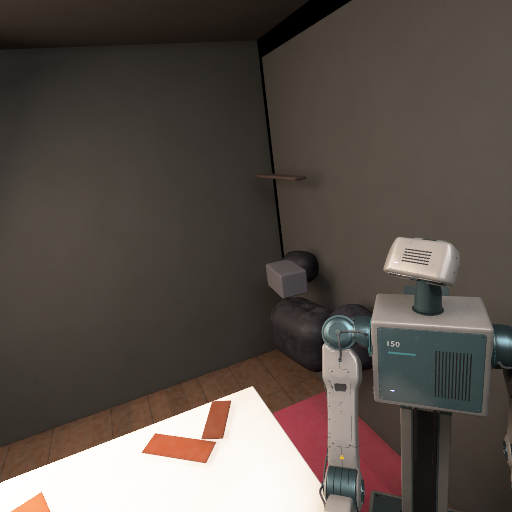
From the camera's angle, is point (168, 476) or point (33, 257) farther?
point (33, 257)

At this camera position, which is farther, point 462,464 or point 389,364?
point 462,464

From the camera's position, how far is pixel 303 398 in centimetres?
272.2

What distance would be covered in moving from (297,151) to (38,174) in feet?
5.498

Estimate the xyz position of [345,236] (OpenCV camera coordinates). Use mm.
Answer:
(518, -113, 2126)

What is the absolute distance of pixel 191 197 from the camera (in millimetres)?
2770

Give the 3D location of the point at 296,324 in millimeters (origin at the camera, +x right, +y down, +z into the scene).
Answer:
(236, 399, 2140)

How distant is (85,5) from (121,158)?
0.966m

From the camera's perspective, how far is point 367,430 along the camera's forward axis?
2352mm

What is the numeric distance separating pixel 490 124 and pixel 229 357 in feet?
8.554

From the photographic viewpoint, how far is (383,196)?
175.8 cm

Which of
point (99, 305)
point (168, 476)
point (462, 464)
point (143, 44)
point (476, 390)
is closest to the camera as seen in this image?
point (476, 390)

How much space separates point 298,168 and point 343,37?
83.9 centimetres

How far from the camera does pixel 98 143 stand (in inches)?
96.33

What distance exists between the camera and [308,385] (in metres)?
2.855

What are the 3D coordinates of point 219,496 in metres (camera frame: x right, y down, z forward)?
(-0.121, 0.800, 1.221)

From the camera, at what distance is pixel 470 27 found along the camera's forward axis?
1199 millimetres

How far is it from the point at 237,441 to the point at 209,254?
1692mm

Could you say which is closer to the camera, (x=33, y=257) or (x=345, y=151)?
(x=345, y=151)

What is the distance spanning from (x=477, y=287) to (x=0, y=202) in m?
2.656

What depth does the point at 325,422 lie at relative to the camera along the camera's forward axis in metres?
2.463

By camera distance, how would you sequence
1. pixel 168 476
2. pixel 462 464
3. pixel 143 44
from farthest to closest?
pixel 143 44 > pixel 462 464 > pixel 168 476

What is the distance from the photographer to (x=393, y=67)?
1524 mm
